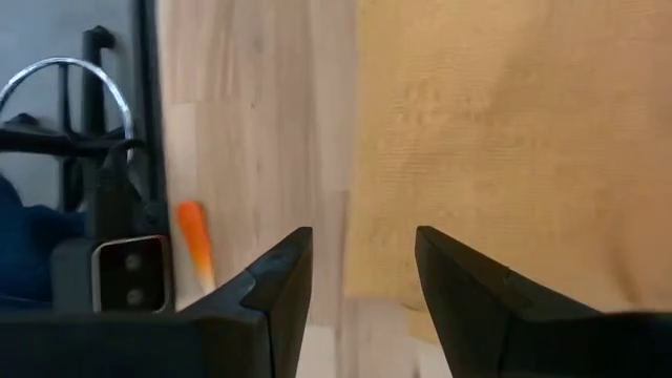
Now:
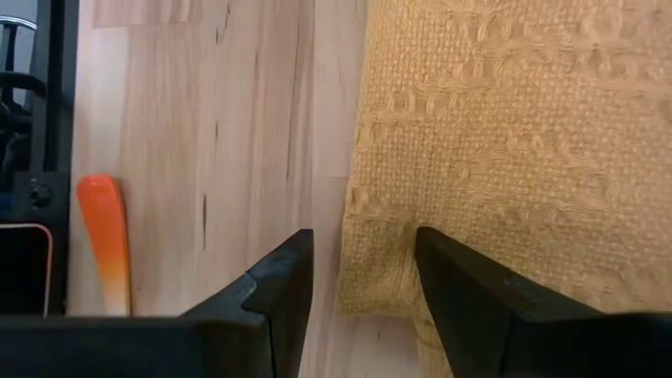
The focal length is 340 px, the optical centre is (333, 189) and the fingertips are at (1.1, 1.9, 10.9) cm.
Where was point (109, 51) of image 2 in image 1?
[184, 119]
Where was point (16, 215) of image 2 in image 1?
[137, 231]
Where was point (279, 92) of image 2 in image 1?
[296, 139]
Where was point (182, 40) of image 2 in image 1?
[229, 108]
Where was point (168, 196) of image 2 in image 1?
[232, 211]
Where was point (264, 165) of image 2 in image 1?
[290, 187]
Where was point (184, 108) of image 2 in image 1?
[235, 154]
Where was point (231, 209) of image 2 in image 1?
[273, 217]
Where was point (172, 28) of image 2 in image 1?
[222, 101]
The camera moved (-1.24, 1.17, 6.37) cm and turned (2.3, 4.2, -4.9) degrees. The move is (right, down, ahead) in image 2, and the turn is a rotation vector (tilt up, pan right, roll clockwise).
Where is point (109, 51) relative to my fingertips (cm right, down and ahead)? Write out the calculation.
Same point in image 1: (184, 119)
Lens distortion: small
With the camera's turn undone = (184, 119) rotated by (-2.3, -4.2, 4.9) degrees = (161, 117)
Shift in y = 117 − 51 = 66 px
Pixels from centre = 117 − 189 = -72 px
Depth = (focal length × move down − pixels from centre × move ahead) ÷ shift = (340 × 1.17 − (-72) × 6.37) ÷ 66 = (397.8 − (-458.64)) ÷ 66 = 856.44 ÷ 66 = 13.0 cm
Right of the camera = (x − centre x) × depth ÷ focal length = (109 − 333) × 13.0 ÷ 340 = -8.6 cm
Down from the camera = (y − centre y) × depth ÷ focal length = (51 − 189) × 13.0 ÷ 340 = -5.3 cm
Offset = (right, down, depth) − fingertips = (-8.6, -5.3, 13.0) − (1.1, 1.9, 10.9) = (-9.7, -7.2, 2.1) cm
Is that point where the fingertips would close? no
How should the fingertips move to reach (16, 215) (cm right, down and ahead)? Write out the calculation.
Same point in image 1: (137, 231)
Lens distortion: small
With the camera's turn undone = (137, 231) rotated by (-2.3, -4.2, 4.9) degrees = (98, 228)
Shift in x = 98 − 16 = 82 px
Pixels from centre = 98 − 333 = -235 px
Depth = (focal length × move right − pixels from centre × move ahead) ÷ shift = (340 × (-1.24) − (-235) × 6.37) ÷ 82 = (-421.6 − (-1496.95)) ÷ 82 = 1075.35 ÷ 82 = 13.1 cm
Right of the camera ≈ -12.4 cm
Down from the camera ≈ 1.0 cm
Offset = (right, down, depth) − fingertips = (-12.4, 1.0, 13.1) − (1.1, 1.9, 10.9) = (-13.5, -0.9, 2.2) cm
Is that point where the fingertips would close? no
